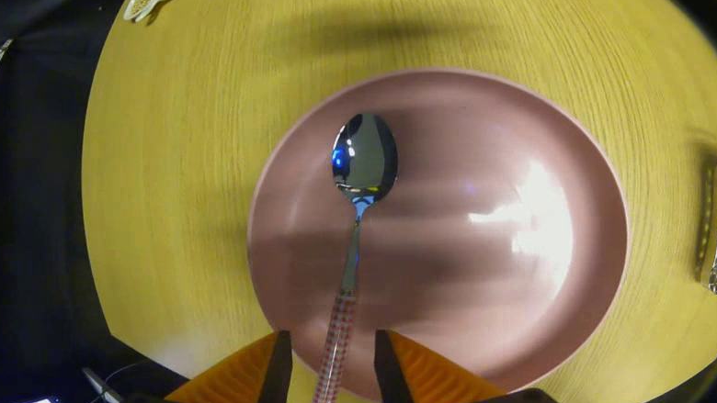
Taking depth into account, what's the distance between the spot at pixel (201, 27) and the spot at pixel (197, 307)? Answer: 304 millimeters
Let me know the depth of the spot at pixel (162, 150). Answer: 227 millimeters
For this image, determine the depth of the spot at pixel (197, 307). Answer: 225 millimeters
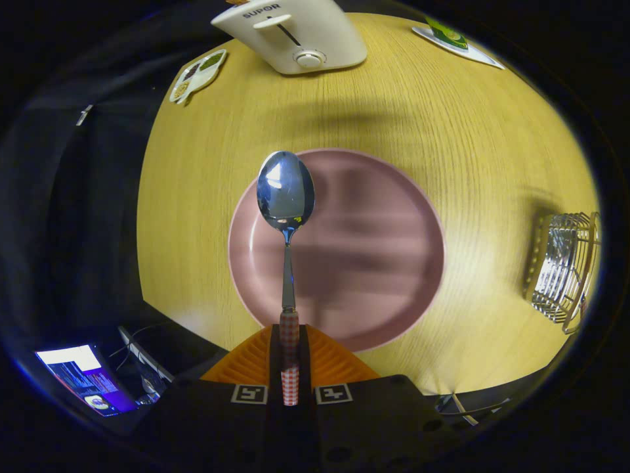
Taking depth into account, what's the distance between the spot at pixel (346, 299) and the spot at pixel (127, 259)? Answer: 972 millimeters
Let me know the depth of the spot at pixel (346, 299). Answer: 199 millimeters
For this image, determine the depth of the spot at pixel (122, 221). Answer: 610 millimeters
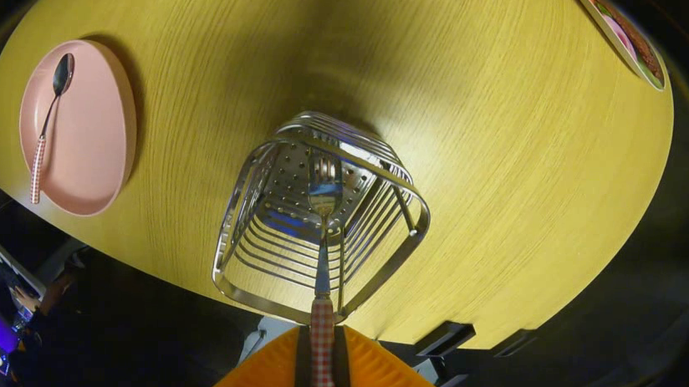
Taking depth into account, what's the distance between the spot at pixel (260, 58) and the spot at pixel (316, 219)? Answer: 140 millimeters
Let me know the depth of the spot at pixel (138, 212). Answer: 208 millimeters
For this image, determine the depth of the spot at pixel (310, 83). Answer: 162 millimeters
